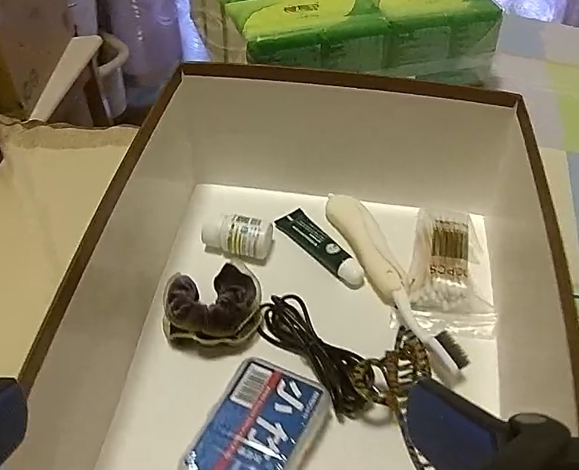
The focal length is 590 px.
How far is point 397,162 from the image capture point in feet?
1.446

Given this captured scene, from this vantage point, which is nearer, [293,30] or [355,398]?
[355,398]

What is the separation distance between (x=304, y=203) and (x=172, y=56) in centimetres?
146.7

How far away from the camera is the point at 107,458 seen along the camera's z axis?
320 mm

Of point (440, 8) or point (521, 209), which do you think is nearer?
point (521, 209)

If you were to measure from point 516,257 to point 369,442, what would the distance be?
5.88 inches

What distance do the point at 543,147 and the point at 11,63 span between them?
0.962 meters

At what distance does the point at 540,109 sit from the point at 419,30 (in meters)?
0.170

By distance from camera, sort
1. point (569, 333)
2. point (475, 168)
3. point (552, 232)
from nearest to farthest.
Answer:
point (569, 333)
point (552, 232)
point (475, 168)

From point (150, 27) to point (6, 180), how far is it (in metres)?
0.982

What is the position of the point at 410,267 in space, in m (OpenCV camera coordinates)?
(0.089, 0.023, 0.425)

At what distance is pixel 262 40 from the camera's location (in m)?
0.468

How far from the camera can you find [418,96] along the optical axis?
0.398 metres

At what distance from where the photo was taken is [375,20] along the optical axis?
1.630ft

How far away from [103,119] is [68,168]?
636mm

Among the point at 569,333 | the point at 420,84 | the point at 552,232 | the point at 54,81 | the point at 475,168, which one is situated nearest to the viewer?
the point at 569,333

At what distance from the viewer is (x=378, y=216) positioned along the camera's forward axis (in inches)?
18.26

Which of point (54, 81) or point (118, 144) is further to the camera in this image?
point (54, 81)

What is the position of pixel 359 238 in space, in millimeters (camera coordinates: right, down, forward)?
(52, 3, 428)

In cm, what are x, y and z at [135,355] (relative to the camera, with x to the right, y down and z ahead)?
(-10.1, 8.0, 37.1)

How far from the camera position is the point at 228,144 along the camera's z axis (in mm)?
450

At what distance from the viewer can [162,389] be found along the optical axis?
0.356 meters

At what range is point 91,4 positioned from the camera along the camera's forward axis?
1.470m
